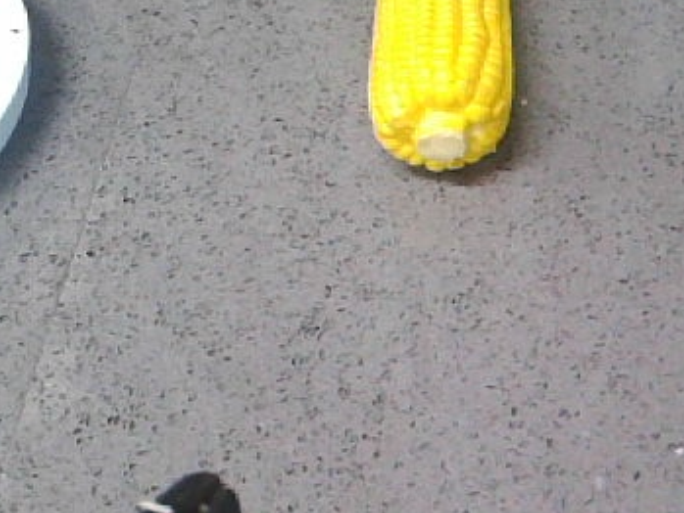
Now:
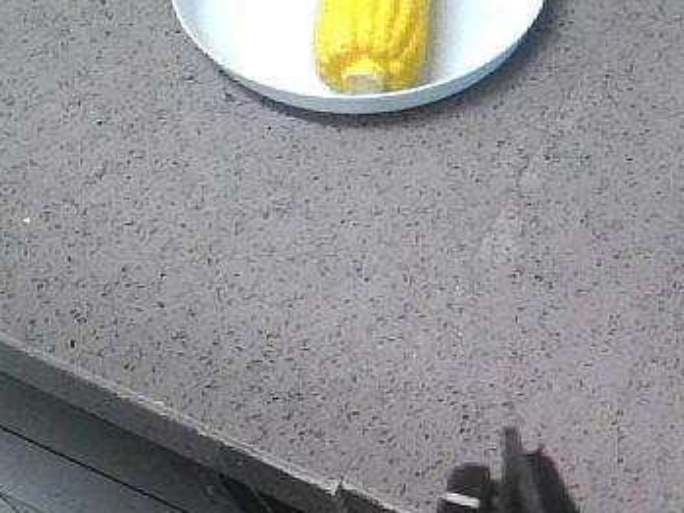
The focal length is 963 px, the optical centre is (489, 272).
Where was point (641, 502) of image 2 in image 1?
out of view
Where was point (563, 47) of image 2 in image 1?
[82, 106]
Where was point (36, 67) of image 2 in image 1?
out of view
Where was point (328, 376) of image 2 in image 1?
out of view
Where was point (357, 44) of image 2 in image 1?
out of view
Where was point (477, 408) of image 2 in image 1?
out of view
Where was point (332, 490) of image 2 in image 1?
out of view
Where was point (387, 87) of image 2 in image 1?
out of view
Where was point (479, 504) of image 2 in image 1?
on the gripper
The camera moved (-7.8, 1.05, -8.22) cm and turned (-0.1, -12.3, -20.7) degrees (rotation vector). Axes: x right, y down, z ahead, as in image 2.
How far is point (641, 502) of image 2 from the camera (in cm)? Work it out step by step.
In image 1: out of view, so can't triangulate
Depth ≈ 34.0 cm
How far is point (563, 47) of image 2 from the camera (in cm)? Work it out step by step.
In image 1: (82, 106)
Lens distortion: small
Without the rotation = (82, 106) rotated by (0.1, 12.3, 20.7) degrees = (383, 24)
Parallax in x = 383 − 563 = -180 px
Pixels from centre = 383 − 489 = -106 px
Depth = (focal length × move right − pixels from centre × move ahead) ÷ parallax = (963 × (-7.8) − (-106) × (-8.22)) ÷ (-180) = (-7511.4 − 871.32) ÷ (-180) = -8382.72 ÷ (-180) = 46.6 cm
